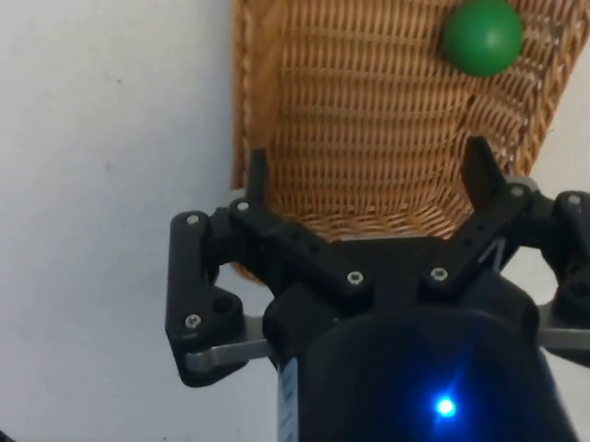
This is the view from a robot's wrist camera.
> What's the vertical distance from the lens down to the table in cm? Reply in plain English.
It's 34.9 centimetres up.
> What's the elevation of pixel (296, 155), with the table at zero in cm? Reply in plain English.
Its height is 1.5 centimetres.
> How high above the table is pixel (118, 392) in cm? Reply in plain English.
Its height is 0.0 centimetres.
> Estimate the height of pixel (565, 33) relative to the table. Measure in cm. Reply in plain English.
It's 5.0 centimetres up.
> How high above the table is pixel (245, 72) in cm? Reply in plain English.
It's 6.4 centimetres up.
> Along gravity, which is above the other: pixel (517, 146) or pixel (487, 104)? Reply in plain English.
Pixel (517, 146) is higher.
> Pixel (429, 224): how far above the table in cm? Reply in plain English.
It's 2.0 centimetres up.
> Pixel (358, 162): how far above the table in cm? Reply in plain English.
It's 1.5 centimetres up.
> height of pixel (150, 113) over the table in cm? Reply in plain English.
Its height is 0.0 centimetres.
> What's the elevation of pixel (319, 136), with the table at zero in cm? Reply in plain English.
It's 1.6 centimetres up.
